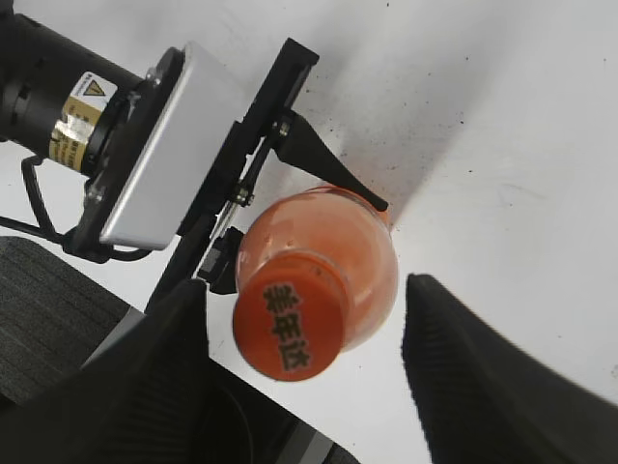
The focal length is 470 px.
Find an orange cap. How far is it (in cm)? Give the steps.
Pixel: (291, 309)
Edges: (249, 362), (336, 275)
Apparent span = √((336 − 249)² + (362 − 275)²) = 123 px
Real span ≈ 3.1 cm
Depth = focal length × real span ÷ apparent span = 470 × 3.1 ÷ 123 = 11.8 cm
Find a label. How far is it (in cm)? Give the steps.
Pixel: (91, 96)
Edges: (61, 162), (99, 76)
Apparent span = √((99 − 61)² + (162 − 76)²) = 94 px
Real span ≈ 4.4 cm
Depth = focal length × real span ÷ apparent span = 470 × 4.4 ÷ 94 = 22.0 cm
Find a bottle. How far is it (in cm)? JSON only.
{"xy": [316, 265], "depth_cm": 12.3}
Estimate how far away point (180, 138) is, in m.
0.158
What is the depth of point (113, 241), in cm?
16.2
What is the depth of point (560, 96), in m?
0.329
